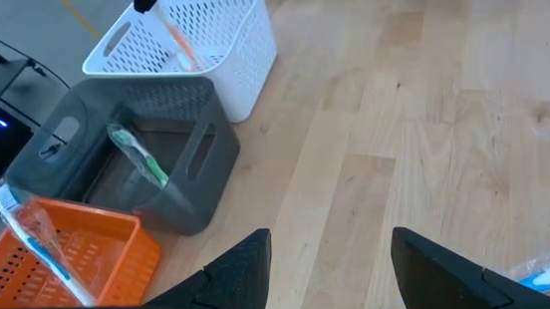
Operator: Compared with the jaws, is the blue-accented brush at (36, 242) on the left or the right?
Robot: Should be left.
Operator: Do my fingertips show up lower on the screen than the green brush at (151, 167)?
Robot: Yes.
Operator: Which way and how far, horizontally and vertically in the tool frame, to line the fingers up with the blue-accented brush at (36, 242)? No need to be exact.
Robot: It's 10 inches to the left and 4 inches down.
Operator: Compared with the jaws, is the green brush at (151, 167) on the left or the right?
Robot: Should be left.
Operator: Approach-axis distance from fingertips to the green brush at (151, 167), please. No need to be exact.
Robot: 10 inches in the pointing direction.
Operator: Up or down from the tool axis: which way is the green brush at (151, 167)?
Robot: In the gripper frame, pointing straight at the green brush at (151, 167) requires the gripper to move down.
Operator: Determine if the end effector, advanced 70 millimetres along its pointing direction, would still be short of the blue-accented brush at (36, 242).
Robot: yes
